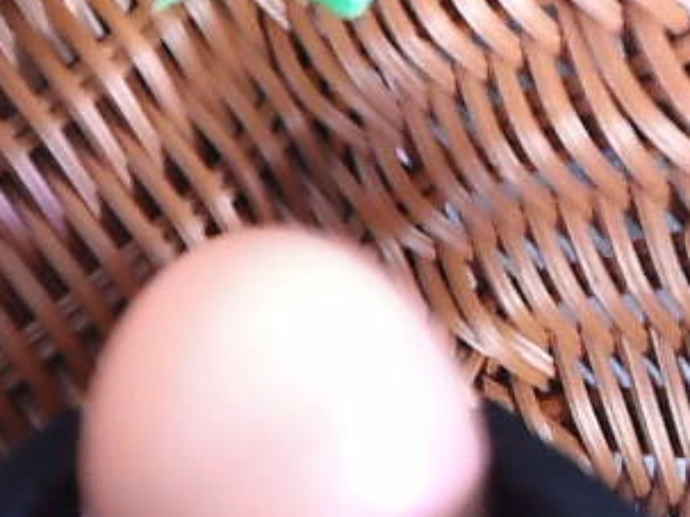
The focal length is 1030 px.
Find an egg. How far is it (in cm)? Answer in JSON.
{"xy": [283, 445], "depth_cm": 9.0}
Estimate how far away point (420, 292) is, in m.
0.150
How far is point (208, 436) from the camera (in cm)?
9.1
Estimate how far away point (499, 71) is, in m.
0.125
